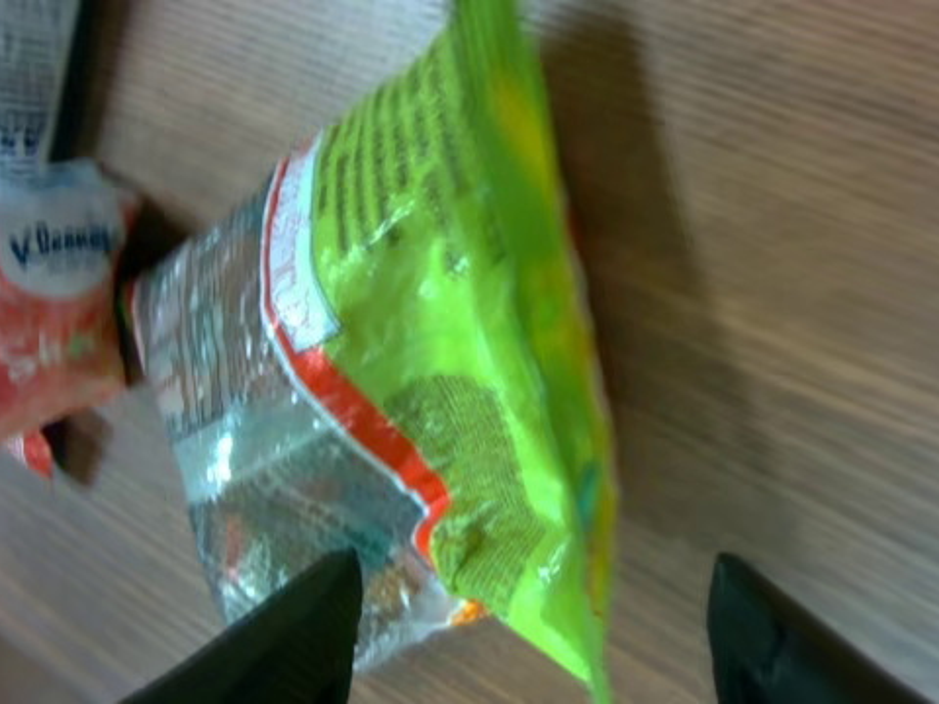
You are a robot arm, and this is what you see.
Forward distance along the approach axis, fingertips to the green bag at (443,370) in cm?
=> 2.5 centimeters
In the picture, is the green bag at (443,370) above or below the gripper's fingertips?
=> above
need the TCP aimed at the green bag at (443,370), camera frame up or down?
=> up
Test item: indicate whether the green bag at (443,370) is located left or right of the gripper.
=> left
